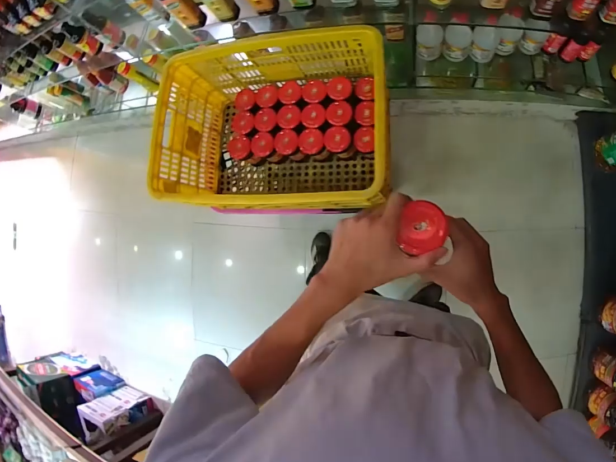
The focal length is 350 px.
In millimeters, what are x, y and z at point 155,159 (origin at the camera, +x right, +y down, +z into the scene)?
(-378, -157, 770)

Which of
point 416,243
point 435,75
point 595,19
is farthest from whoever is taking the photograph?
point 435,75

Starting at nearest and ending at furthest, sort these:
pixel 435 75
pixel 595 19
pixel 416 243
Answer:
1. pixel 416 243
2. pixel 595 19
3. pixel 435 75

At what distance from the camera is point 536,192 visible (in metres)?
1.198

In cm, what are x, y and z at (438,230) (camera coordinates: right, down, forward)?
(14.9, 0.1, 37.7)

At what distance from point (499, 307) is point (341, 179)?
24.56 inches

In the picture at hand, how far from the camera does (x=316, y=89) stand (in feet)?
2.712

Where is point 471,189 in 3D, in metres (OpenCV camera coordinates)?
(0.691, -0.167, 1.333)

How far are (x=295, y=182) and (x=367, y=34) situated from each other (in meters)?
0.474

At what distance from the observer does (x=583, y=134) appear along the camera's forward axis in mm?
1070

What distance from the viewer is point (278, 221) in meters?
1.580

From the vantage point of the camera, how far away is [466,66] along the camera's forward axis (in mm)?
1037

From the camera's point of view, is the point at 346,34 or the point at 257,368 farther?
the point at 346,34

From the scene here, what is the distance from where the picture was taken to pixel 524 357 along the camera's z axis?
14.71 inches

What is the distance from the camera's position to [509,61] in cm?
103.1

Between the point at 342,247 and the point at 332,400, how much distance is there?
0.587ft

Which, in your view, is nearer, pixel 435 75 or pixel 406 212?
pixel 406 212

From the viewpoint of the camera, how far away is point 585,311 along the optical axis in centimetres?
103.3

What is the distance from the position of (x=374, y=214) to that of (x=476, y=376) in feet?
0.761

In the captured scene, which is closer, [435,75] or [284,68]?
[284,68]

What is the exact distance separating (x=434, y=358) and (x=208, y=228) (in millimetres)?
1457

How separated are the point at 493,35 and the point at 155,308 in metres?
2.070

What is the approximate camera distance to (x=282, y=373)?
0.409 meters
